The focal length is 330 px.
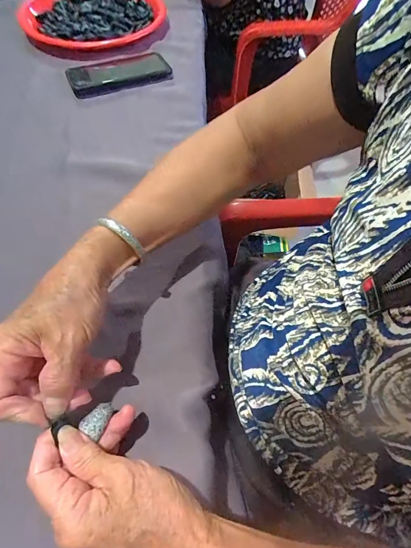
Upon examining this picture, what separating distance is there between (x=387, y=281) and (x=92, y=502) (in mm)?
233

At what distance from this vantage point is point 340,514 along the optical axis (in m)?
0.269

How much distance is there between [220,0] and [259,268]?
633 millimetres

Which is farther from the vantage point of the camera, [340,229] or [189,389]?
[189,389]

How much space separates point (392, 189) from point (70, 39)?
1.960 ft

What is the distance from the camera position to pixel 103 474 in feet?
0.703

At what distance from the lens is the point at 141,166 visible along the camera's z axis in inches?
18.04

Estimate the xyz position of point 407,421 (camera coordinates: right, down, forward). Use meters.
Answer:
(0.116, 0.085, 0.177)

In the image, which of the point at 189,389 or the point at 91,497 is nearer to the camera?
the point at 91,497

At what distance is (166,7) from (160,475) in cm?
77.8

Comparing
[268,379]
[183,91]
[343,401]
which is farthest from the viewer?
[183,91]

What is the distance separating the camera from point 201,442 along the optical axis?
0.904 feet

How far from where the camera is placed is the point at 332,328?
248 millimetres

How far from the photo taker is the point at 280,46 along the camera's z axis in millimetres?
811

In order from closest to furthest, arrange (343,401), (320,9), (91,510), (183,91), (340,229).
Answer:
(91,510)
(343,401)
(340,229)
(183,91)
(320,9)

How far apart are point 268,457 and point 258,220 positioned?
0.289m

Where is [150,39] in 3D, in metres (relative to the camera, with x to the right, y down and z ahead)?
(-0.096, -0.416, 0.616)

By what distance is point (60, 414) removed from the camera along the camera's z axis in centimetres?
23.9

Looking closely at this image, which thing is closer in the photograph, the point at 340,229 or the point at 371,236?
the point at 371,236

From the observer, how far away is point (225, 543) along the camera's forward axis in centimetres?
20.4

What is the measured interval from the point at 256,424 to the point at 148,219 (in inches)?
8.54

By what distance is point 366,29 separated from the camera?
222 mm

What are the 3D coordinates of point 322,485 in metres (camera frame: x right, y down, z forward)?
(0.103, 0.188, 0.274)
